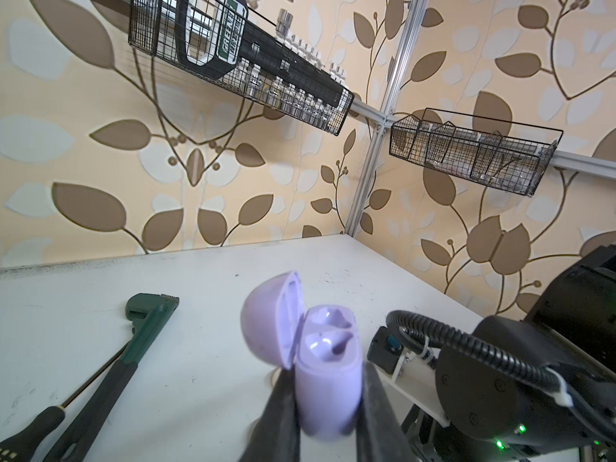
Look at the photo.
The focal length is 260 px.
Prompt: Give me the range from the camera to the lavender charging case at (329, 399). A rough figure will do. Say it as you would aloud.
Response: Sixty-eight millimetres.

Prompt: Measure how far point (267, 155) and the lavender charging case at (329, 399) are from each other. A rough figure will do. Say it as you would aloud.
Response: Six hundred fifty-eight millimetres.

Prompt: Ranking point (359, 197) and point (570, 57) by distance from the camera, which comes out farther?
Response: Point (359, 197).

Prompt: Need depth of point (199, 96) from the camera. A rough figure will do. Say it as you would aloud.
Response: Five hundred thirty millimetres.

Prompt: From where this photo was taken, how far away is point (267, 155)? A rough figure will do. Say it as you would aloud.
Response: Six hundred seventy-eight millimetres.

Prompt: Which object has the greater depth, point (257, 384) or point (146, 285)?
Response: Point (146, 285).

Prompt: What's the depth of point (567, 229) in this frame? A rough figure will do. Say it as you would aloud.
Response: Five hundred sixty-seven millimetres.

